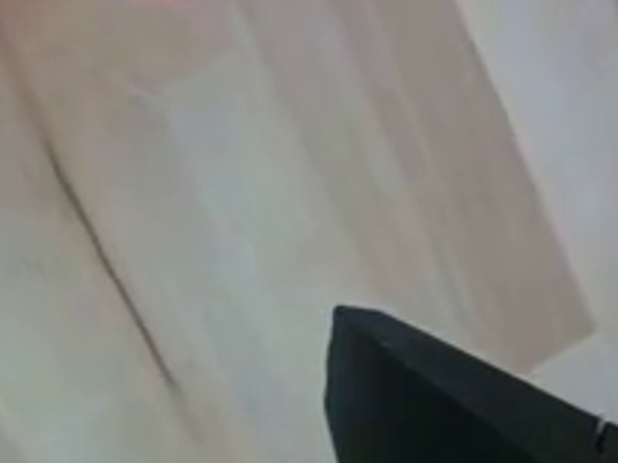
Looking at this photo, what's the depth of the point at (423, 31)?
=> 22.3 cm
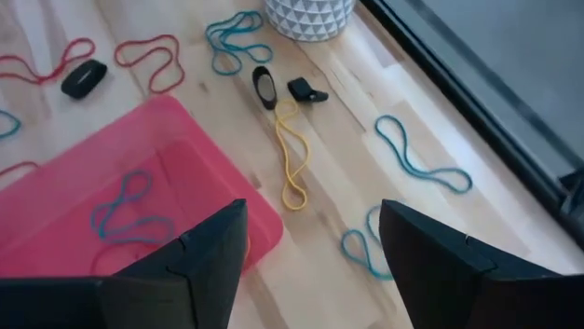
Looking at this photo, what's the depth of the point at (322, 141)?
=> 36.4 cm
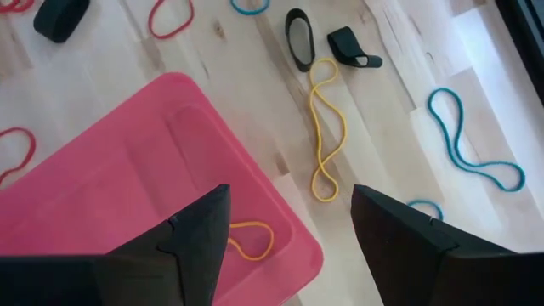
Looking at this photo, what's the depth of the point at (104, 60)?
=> 26.0 cm
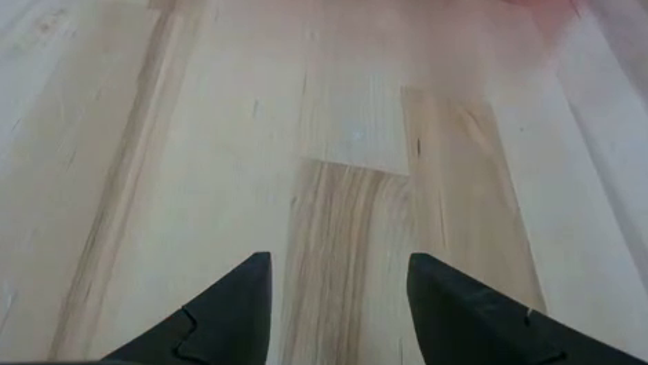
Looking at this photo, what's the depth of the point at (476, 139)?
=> 18.8 cm
